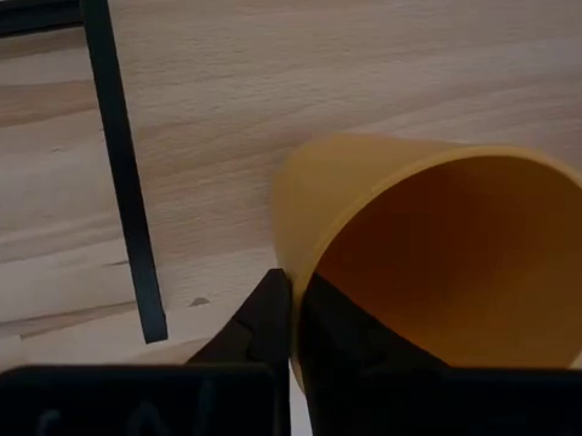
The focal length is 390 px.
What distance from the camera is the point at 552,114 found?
0.249 meters

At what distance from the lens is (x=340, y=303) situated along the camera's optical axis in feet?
0.275

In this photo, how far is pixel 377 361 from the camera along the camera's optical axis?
0.198 feet

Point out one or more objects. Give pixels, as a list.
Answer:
- yellow-orange cup [449,242]

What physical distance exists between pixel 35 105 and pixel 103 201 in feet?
0.304

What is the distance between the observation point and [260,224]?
0.710 ft

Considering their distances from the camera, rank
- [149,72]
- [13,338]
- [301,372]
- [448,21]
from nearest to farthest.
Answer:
1. [301,372]
2. [149,72]
3. [448,21]
4. [13,338]

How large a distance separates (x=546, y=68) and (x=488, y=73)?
39mm

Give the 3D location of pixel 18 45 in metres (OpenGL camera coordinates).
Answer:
(-0.215, 0.137, -0.290)

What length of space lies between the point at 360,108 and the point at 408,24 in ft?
0.165

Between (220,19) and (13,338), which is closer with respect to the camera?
(220,19)

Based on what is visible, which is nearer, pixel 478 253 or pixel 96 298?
pixel 478 253

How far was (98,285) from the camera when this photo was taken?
0.335 meters

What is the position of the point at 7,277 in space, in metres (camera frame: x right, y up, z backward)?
(-0.243, -0.051, -0.314)

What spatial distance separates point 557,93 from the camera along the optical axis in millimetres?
247

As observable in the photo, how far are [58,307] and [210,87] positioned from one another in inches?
10.08

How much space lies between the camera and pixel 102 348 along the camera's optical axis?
13.54 inches

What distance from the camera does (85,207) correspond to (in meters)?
0.322
